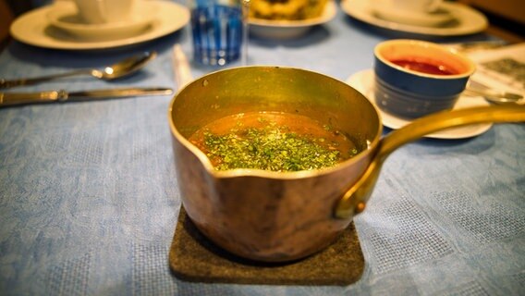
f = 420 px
What is the longest dimension of the cork coaster, in inches?
4.3 inches.

Say how far the copper pot rim at 269,173 is from the cork coaster at 250,272. Give it in inches.
2.8 inches.

Find the distance between the cork coaster and the camera. Give it in inches.
9.2 inches.

I need the length of the copper pot rim. Give it in inches.
3.9 inches.

From the camera, how far is the copper pot rim, in inches?
7.6 inches.

